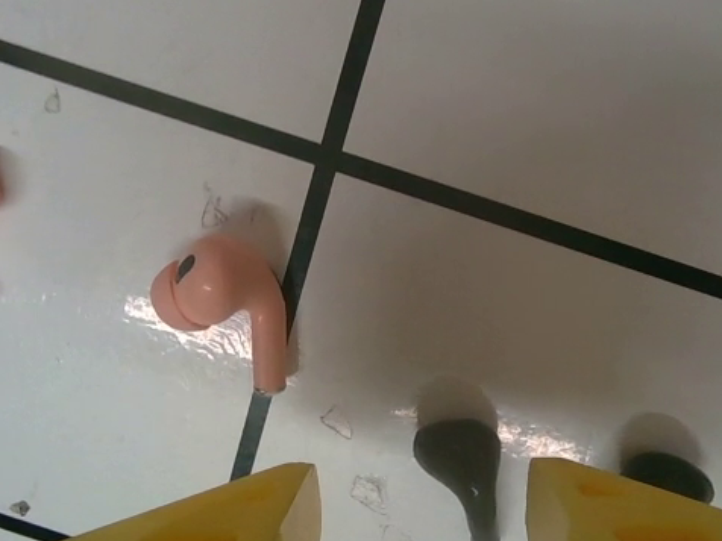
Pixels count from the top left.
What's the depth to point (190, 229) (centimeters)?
Its depth is about 11.6 cm.

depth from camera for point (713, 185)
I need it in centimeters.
9.9 cm from the camera.

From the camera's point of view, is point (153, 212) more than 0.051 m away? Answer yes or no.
Yes.

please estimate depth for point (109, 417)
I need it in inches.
I'd say 5.1 in.

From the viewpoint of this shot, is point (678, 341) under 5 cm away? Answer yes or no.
No.

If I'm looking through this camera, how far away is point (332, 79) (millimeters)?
Close to 105 mm.

